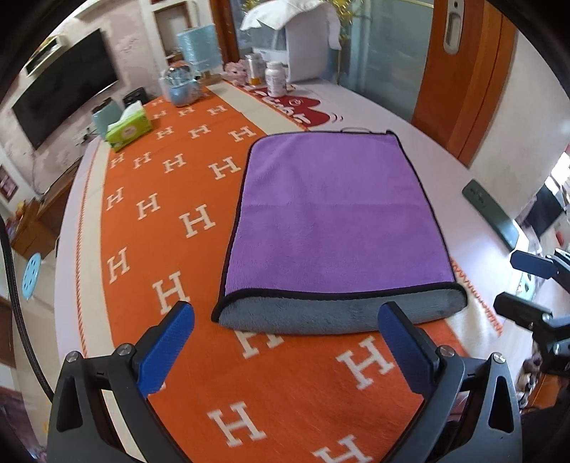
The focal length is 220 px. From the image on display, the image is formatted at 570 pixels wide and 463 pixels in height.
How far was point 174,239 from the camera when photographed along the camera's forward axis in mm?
282

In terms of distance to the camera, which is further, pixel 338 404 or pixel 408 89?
pixel 408 89

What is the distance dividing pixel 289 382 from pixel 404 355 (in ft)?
0.490

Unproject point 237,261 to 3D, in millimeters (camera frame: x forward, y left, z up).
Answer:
(252, 54, -24)

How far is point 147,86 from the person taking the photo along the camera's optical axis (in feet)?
4.358

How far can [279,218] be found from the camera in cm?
27.8

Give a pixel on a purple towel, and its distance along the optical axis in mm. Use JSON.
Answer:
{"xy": [331, 214], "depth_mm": 278}

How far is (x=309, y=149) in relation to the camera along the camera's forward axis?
348 millimetres

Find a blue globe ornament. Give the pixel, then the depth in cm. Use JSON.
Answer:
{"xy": [182, 89], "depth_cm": 48.8}

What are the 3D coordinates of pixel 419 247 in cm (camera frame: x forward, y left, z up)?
(24.4, -17.5, -0.9)

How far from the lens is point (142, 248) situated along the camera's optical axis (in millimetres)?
278

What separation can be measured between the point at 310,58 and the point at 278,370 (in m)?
0.743

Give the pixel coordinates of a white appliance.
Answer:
[306, 46]

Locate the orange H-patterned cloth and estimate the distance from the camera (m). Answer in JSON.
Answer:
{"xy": [171, 221], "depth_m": 0.299}

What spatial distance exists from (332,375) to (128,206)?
1.362 ft

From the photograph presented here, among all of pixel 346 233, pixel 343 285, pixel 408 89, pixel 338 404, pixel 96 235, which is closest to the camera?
pixel 338 404

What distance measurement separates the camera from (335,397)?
0.567ft

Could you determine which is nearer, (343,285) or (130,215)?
(343,285)

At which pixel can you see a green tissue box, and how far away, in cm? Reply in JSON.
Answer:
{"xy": [128, 128], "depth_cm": 42.9}

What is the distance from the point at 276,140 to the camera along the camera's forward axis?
1.209 feet

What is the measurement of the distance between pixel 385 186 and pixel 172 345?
0.328 m

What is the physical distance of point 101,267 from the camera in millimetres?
266
